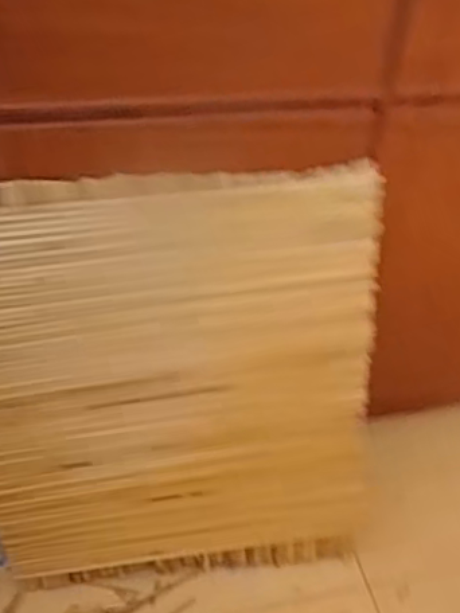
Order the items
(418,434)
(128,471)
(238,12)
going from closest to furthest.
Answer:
(238,12)
(128,471)
(418,434)

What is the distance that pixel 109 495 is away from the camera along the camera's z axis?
2.854 ft

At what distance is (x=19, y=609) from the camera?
0.89 m

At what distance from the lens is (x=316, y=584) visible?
939 millimetres

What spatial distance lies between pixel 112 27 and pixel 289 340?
363mm

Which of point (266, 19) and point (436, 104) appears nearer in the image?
point (266, 19)

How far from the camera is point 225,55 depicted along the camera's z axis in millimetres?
699

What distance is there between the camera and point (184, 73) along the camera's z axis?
697mm

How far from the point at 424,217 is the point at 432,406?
0.41m

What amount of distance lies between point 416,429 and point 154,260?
553mm

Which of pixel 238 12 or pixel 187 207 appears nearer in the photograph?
pixel 238 12

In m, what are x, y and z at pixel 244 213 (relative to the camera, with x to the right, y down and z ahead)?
(0.015, -0.093, 0.782)

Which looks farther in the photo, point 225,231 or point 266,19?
point 225,231

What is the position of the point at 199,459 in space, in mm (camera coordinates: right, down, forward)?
(-35, 176, 872)

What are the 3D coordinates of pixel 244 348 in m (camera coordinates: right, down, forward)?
(0.016, 0.047, 0.836)

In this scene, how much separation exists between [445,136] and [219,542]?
532 millimetres

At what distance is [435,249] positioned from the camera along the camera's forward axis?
2.834 feet

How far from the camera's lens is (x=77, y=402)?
0.82m

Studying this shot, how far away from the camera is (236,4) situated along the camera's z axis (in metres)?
0.67

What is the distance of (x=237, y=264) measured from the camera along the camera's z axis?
800 millimetres

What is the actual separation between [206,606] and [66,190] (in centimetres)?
52.3

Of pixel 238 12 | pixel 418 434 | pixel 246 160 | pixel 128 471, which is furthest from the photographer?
pixel 418 434

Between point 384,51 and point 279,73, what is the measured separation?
10.1cm
